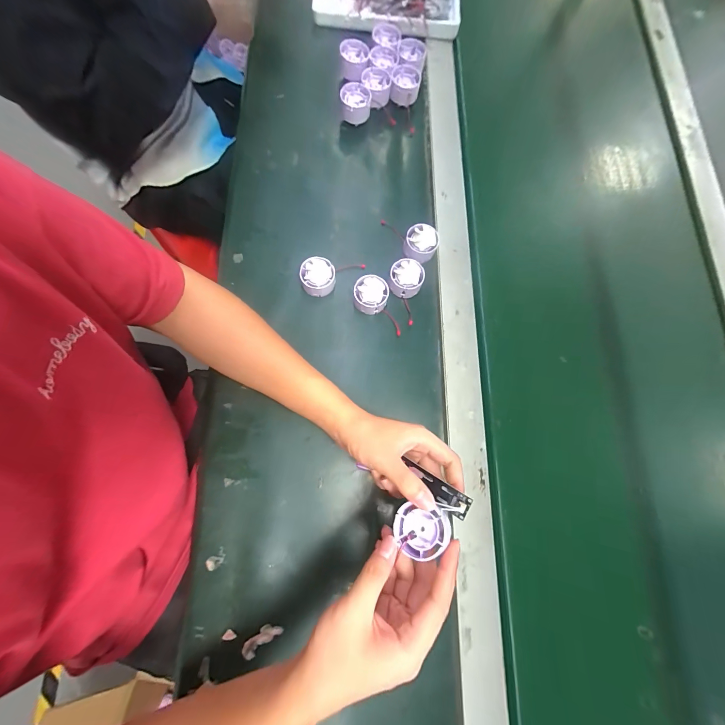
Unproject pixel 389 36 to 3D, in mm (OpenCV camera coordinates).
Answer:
(43, -518, 485)

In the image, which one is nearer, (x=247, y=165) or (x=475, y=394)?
(x=475, y=394)

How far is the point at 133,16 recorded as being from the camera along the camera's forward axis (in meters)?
0.36

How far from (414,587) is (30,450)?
327 mm

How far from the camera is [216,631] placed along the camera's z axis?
0.33m

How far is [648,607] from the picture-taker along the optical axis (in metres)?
0.37

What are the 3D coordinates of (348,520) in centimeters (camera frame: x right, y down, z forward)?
(-1.7, 19.1, 36.8)

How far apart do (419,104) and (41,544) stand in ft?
2.32

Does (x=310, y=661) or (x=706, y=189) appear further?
(x=706, y=189)

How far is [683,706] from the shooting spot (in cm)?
35.5

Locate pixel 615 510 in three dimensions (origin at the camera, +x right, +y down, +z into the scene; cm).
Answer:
(34.4, 20.1, 41.6)

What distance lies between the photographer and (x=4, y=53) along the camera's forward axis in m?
0.33

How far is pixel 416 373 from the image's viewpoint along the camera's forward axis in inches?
16.20

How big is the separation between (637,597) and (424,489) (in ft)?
1.14

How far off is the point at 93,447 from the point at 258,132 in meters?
0.48

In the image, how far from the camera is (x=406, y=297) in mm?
428

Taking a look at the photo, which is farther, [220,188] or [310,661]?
[220,188]

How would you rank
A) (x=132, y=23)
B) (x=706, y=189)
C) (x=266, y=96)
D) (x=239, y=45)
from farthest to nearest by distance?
1. (x=239, y=45)
2. (x=706, y=189)
3. (x=266, y=96)
4. (x=132, y=23)

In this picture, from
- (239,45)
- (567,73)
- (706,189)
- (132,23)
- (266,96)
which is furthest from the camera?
(239,45)

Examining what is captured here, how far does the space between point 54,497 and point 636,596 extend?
2.064 ft

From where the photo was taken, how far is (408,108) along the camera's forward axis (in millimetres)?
493

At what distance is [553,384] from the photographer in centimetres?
76.1

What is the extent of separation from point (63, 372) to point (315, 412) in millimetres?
213
